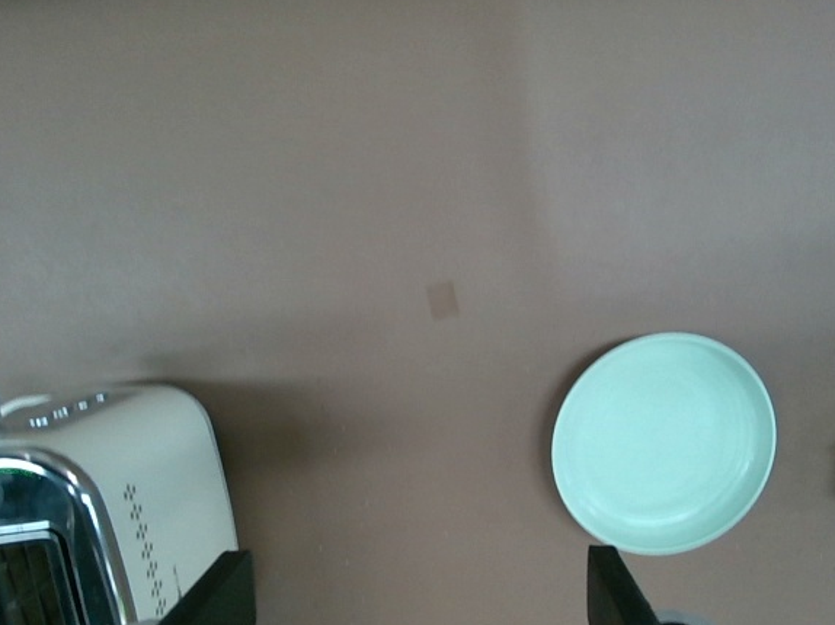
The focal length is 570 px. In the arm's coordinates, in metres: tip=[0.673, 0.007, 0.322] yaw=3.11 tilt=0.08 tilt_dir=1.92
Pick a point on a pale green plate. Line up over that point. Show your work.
Pale green plate: pixel (664, 436)
Going straight down, the gripper lands at: (436, 358)
Error right in the picture ≈ 0.201 m
Error up in the picture ≈ -0.077 m
Picture right, in the arm's axes = (cos(yaw), sin(yaw)) = (cos(3.11), sin(3.11)) = (-1.000, 0.032)
Picture up, in the arm's axes = (-sin(yaw), cos(yaw)) = (-0.032, -1.000)
Move = error right · picture right + error up · picture up = 0.201 · (-1.000, 0.032) + (-0.077) · (-0.032, -1.000) = (-0.199, 0.083) m
New position = tip + move = (0.673, 0.007) + (-0.199, 0.083) = (0.474, 0.090) m
Length of the move = √((-0.199)² + 0.083²) = 0.216 m
Lined up before moving (within 0.02 m)? 0.216 ≥ 0.02, so no
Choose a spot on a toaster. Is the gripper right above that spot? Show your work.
Toaster: pixel (111, 512)
Going straight down, the gripper lands at: (436, 358)
Error right in the picture ≈ -0.189 m
Error up in the picture ≈ -0.054 m
Picture right, in the arm's axes = (cos(yaw), sin(yaw)) = (cos(3.11), sin(3.11)) = (-1.000, 0.032)
Picture up, in the arm's axes = (-sin(yaw), cos(yaw)) = (-0.032, -1.000)
Move = error right · picture right + error up · picture up = -0.189 · (-1.000, 0.032) + (-0.054) · (-0.032, -1.000) = (0.191, 0.048) m
New position = tip + move = (0.673, 0.007) + (0.191, 0.048) = (0.864, 0.055) m
Length of the move = √(0.191² + 0.048²) = 0.197 m
Lined up (within 0.02 m)? 0.197 ≥ 0.02, so no
